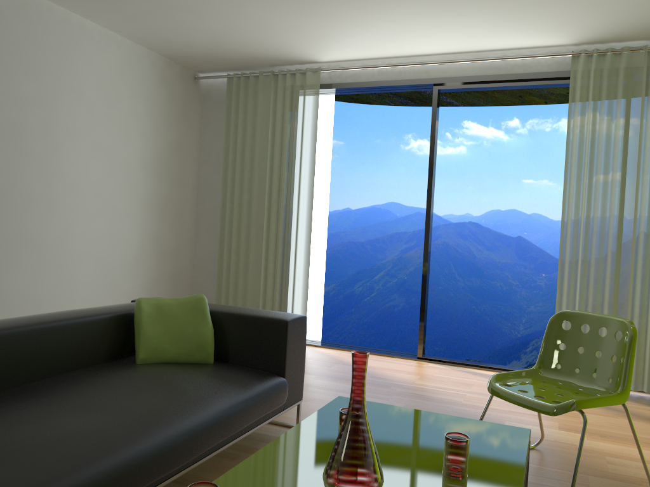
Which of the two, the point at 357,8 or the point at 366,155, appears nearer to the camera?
the point at 357,8

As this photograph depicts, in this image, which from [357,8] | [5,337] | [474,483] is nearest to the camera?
[474,483]

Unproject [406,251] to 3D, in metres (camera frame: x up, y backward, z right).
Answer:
(-0.16, -11.11, 1.61)

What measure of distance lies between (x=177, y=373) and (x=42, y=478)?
1.06 m

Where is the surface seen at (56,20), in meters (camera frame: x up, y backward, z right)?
(1.64, -4.13, -1.97)

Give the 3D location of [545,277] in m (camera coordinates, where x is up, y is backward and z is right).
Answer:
(-0.62, -10.32, 4.04)

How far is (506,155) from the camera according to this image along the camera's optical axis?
1061 cm

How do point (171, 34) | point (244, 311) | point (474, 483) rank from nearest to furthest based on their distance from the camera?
point (474, 483), point (244, 311), point (171, 34)

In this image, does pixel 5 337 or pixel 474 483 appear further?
pixel 5 337

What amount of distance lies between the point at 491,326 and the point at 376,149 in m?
4.07

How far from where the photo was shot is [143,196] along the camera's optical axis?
5099 mm

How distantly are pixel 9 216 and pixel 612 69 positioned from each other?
4.52m

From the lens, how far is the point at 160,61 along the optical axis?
521 centimetres

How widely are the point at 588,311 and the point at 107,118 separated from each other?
4.14m

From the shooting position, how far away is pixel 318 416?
2.20 meters

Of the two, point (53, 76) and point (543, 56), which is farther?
point (543, 56)

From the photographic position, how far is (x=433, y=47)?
4.60 metres

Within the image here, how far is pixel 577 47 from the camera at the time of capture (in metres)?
4.41

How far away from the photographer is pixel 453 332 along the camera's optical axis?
35.8ft

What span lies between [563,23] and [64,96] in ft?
12.0

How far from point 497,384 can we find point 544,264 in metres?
8.39

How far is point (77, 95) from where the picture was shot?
4.35 metres

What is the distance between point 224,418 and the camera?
2.26 metres
